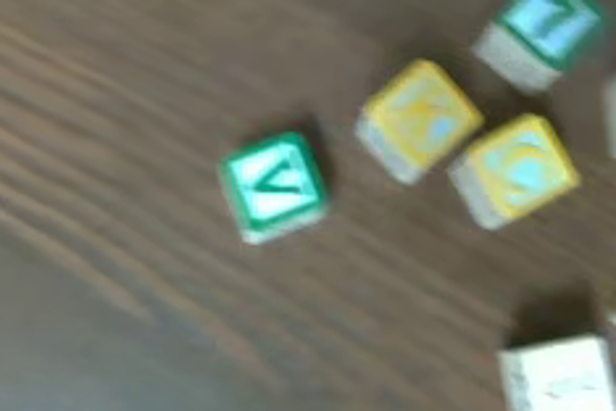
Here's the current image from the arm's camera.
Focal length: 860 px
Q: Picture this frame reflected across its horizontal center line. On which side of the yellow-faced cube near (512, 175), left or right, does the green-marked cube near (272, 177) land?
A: Left
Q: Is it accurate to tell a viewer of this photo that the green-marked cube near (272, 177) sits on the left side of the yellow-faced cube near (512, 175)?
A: Yes
